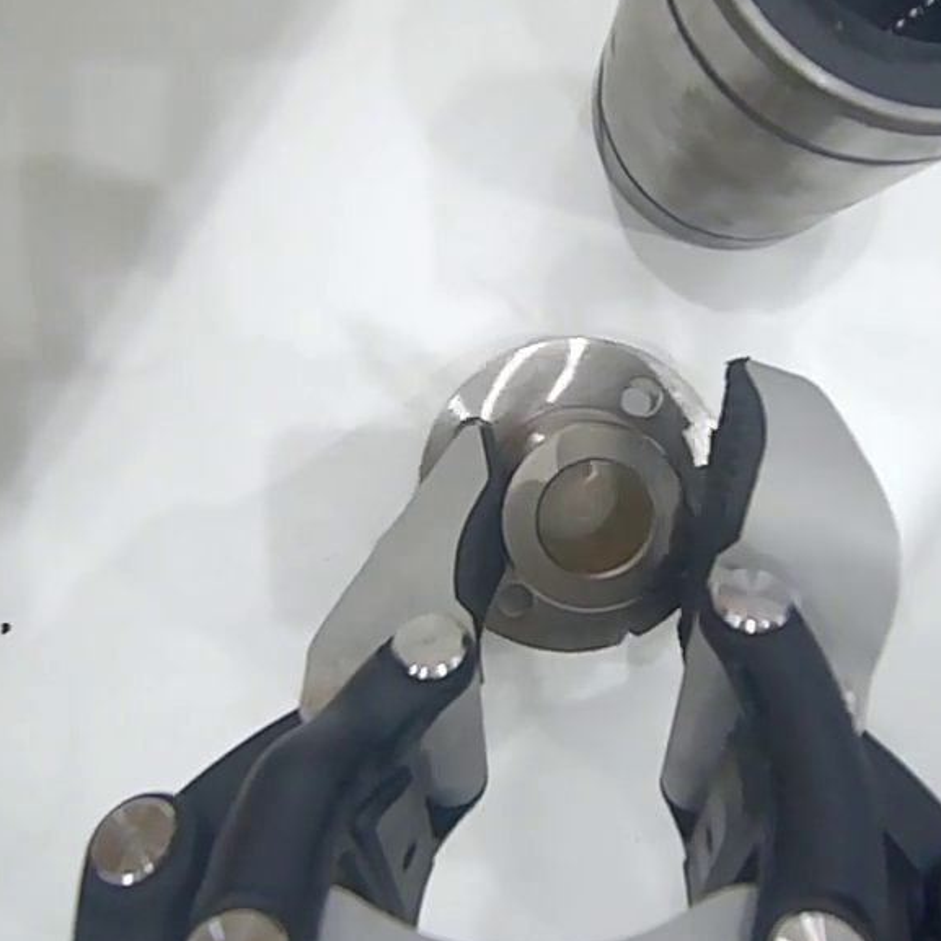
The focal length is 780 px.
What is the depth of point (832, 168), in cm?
9.0
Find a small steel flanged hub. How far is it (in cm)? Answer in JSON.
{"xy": [600, 437], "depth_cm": 12.3}
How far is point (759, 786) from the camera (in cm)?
7.5
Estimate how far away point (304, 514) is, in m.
0.142
